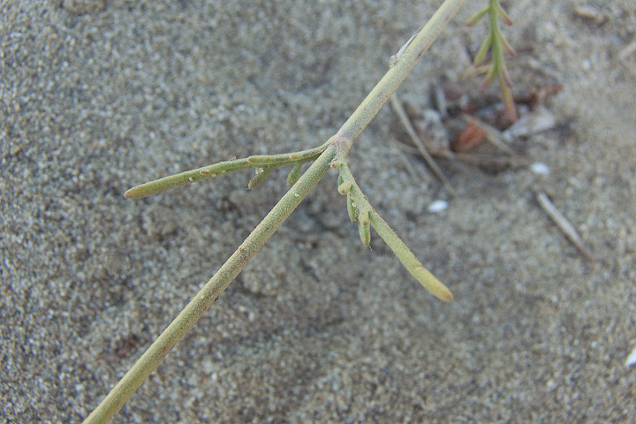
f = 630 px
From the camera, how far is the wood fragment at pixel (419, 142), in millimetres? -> 118
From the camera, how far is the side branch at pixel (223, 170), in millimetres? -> 81
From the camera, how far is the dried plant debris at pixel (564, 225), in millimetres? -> 114
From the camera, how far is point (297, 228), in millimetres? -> 107
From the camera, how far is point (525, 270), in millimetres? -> 110
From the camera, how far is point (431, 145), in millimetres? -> 118
